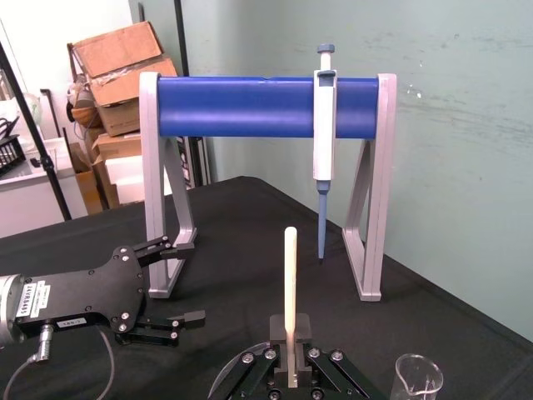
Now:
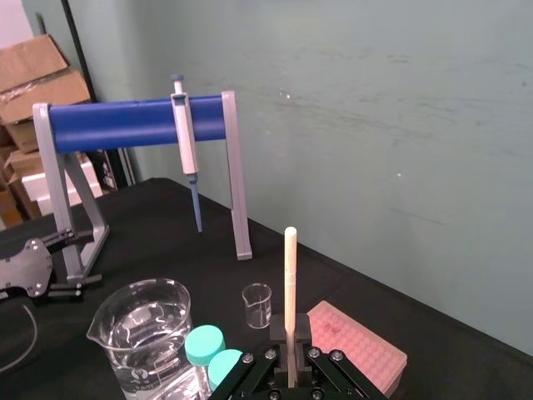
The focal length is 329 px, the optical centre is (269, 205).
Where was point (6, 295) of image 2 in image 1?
[83, 321]
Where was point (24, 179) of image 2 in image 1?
[107, 162]
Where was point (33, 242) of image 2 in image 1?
[123, 251]
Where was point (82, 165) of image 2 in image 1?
hidden
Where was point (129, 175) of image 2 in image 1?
[205, 169]
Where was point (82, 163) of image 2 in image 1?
hidden
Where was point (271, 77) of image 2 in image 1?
[398, 70]
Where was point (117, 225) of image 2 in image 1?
[204, 228]
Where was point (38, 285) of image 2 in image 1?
[125, 315]
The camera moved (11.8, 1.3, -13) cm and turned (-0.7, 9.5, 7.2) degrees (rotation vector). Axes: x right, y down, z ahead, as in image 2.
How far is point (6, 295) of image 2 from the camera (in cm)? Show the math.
In image 1: (83, 321)
Lens distortion: small
With the camera's turn undone = (83, 321) rotated by (0.7, -9.5, -7.2) degrees = (23, 358)
Shift in y = 358 - 295 = 63 px
Pixels from centre = 358 - 205 = 153 px
Depth = (focal length * move down - pixels from centre * move ahead) / shift = (329 * 1.3 - 153 * (-13)) / 63 = (427.7 - (-1989)) / 63 = 2416.7 / 63 = 38.4 cm
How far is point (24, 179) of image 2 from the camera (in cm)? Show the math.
In image 1: (107, 162)
Lens distortion: small
With the camera's turn undone = (107, 162) rotated by (0.7, -9.5, -7.2) degrees = (27, 180)
Shift in x = 27 - 24 = 3 px, too small to triangulate
Estimated depth ≈ 151.6 cm
